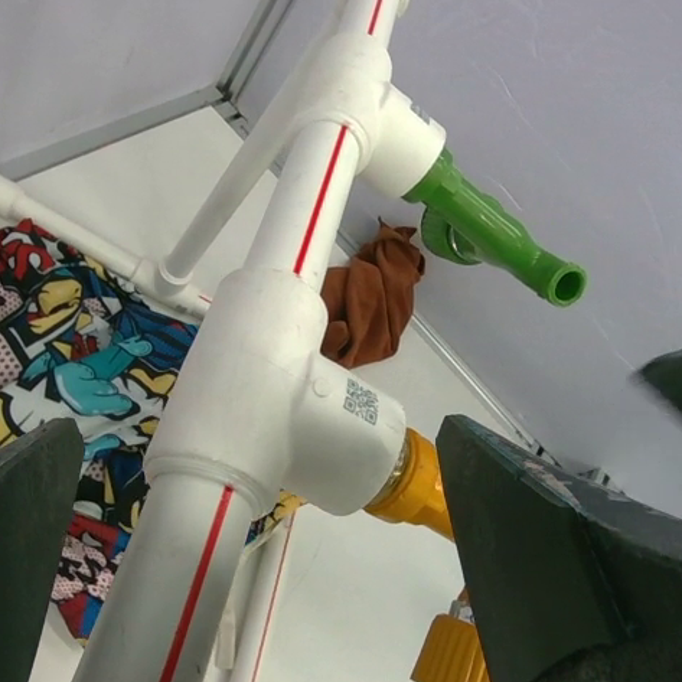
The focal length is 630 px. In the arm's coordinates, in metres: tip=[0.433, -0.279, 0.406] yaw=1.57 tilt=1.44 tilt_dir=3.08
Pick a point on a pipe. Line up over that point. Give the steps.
Pipe: at (156, 626)
Where the gripper would land: (258, 425)
Error right in the picture ≈ -0.019 m
Error up in the picture ≈ -0.045 m
Picture right, in the arm's axes = (cos(yaw), sin(yaw)) = (cos(1.57), sin(1.57)) = (0.001, 1.000)
Picture up, in the arm's axes = (-sin(yaw), cos(yaw)) = (-1.000, 0.001)
Move = error right × picture right + error up × picture up = -0.019 × (0.001, 1.000) + (-0.045) × (-1.000, 0.001) = (0.045, -0.019) m
Goal = tip + move = (0.433, -0.279) + (0.045, -0.019) = (0.478, -0.298) m
Length of the move = √(0.045² + (-0.019)²) = 0.049 m
Already lined up (within 0.02 m)? 0.049 ≥ 0.02, so no
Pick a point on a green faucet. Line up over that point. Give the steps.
Green faucet: at (475, 234)
Where the gripper would land: (258, 425)
Error right in the picture ≈ 0.118 m
Error up in the picture ≈ 0.125 m
Picture right, in the arm's axes = (cos(yaw), sin(yaw)) = (cos(1.57), sin(1.57)) = (0.001, 1.000)
Picture up, in the arm's axes = (-sin(yaw), cos(yaw)) = (-1.000, 0.001)
Move = error right × picture right + error up × picture up = 0.118 × (0.001, 1.000) + 0.125 × (-1.000, 0.001) = (-0.125, 0.118) m
Goal = tip + move = (0.433, -0.279) + (-0.125, 0.118) = (0.308, -0.161) m
Length of the move = √((-0.125)² + 0.118²) = 0.172 m
Already lined up (within 0.02 m)? 0.172 ≥ 0.02, so no
